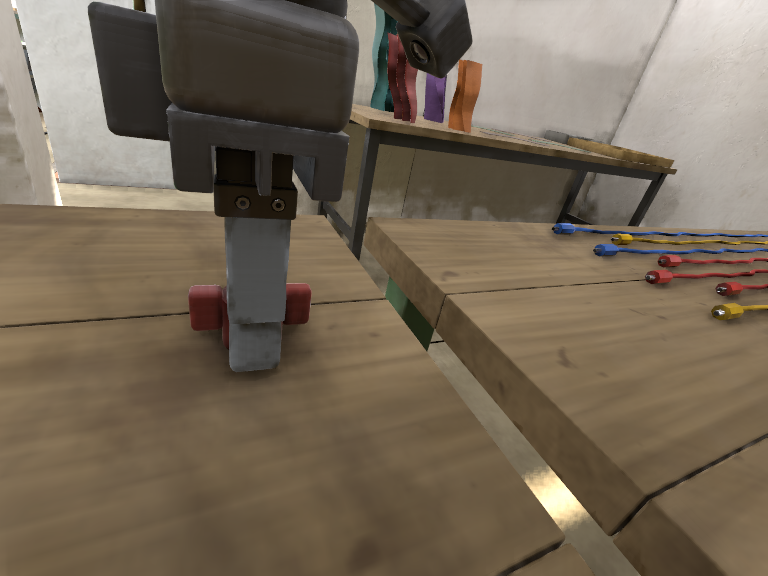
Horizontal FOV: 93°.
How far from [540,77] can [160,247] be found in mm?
2834

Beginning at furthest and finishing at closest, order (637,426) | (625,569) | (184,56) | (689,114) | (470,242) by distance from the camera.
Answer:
(689,114) > (625,569) > (470,242) > (637,426) > (184,56)

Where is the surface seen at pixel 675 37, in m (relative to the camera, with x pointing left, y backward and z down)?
(-2.052, -2.554, -1.763)

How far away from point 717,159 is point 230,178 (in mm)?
3287

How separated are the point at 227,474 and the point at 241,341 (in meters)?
0.05

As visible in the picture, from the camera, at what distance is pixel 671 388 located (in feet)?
0.75

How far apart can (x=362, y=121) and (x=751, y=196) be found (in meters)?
2.48

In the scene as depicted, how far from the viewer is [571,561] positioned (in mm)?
127

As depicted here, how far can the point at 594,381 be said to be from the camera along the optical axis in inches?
8.63

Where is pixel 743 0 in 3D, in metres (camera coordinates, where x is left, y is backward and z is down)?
(-2.209, -2.229, -1.767)

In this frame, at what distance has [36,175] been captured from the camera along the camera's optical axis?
1.35 meters

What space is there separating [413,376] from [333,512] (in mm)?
81

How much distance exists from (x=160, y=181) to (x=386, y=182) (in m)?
1.55

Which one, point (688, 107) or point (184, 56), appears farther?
point (688, 107)

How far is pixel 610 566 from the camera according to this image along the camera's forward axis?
2.915 feet

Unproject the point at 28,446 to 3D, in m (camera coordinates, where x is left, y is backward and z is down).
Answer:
(0.123, -0.126, 0.055)

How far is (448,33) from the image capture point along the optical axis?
15.7 centimetres

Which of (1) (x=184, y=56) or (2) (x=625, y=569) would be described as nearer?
(1) (x=184, y=56)

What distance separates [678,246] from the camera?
55.6cm

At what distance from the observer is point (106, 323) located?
0.606ft

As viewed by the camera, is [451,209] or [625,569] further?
[451,209]

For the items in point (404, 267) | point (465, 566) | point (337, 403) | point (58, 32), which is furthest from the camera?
point (58, 32)

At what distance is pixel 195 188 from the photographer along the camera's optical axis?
9.8 centimetres
